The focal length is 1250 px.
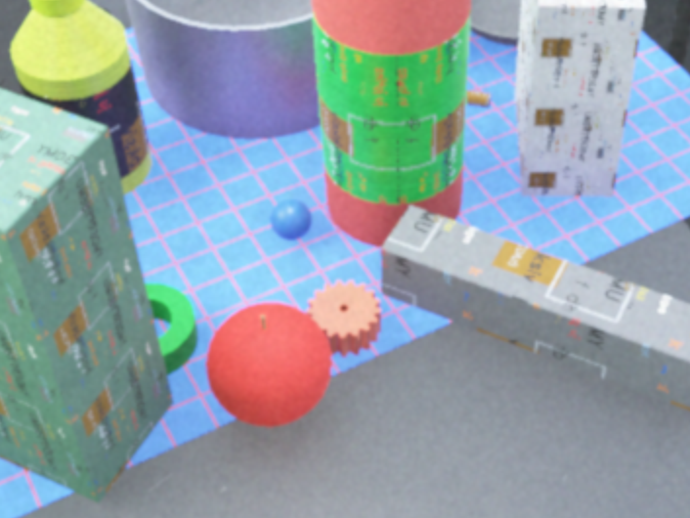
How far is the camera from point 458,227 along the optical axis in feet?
2.404

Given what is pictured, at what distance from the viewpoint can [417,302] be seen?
2.440ft

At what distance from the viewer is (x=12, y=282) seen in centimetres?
54.3

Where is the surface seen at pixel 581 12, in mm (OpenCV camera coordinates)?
(133, -139, 693)

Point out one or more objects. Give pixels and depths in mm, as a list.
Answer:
- box (32, 282): 545 mm

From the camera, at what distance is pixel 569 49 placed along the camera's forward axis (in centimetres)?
71.3

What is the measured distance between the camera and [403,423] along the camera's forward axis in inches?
27.43

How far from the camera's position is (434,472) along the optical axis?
26.58 inches

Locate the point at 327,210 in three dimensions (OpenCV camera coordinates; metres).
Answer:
(-0.011, -0.031, 0.806)

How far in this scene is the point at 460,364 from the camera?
72.1 centimetres

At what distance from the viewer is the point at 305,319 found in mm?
678
